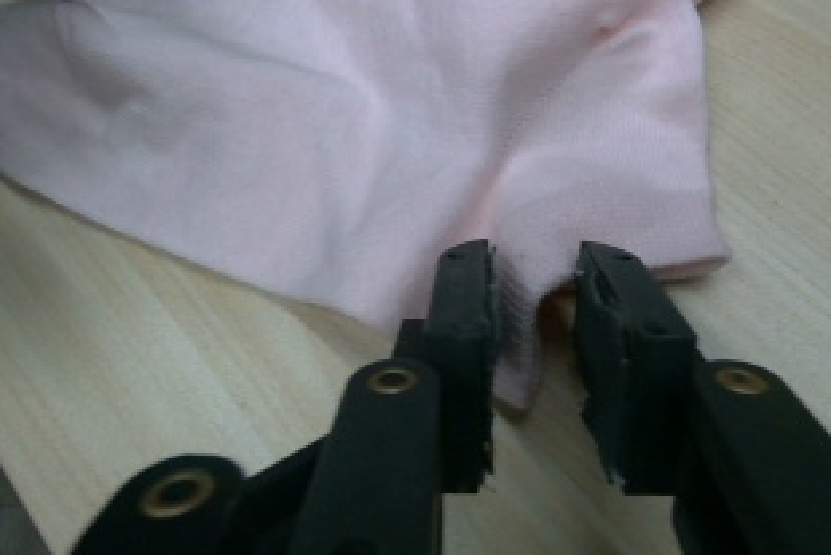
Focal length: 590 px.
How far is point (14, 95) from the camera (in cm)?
14.0
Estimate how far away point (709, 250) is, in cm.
11.2
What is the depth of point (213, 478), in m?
0.06
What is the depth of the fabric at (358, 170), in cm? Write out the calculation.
Actual span ≈ 16.6 cm
Edges: (1, 170), (706, 170)
Apparent span = 706 − 1 = 705 px
Distance = focal length × actual span / apparent span = 590 × 16.6 / 705 = 13.9 cm
